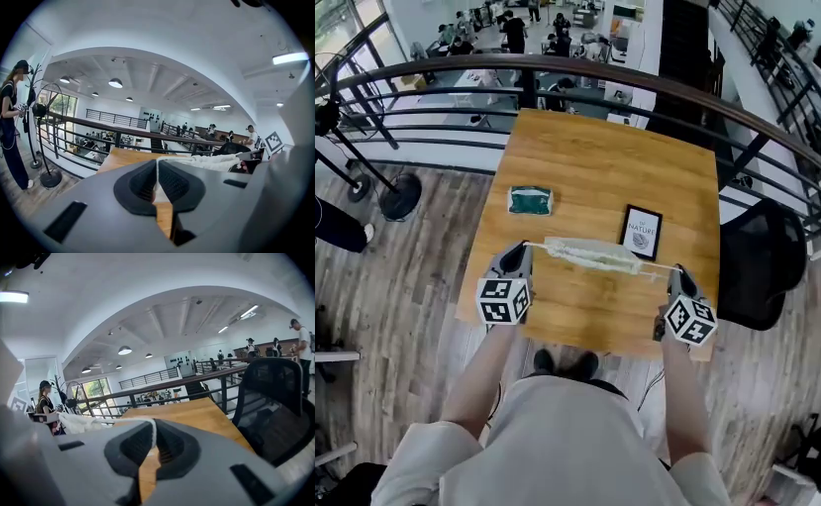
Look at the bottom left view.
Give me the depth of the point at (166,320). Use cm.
I'd estimate 365.7 centimeters.
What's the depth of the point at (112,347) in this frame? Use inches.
Somewhere near 174.6 inches.
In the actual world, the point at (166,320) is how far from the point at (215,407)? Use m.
I get 4.539 meters.
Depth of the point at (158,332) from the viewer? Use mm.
Estimated at 4741 millimeters.
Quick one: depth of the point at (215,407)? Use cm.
59.0 centimeters.
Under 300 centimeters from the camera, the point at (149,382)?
no
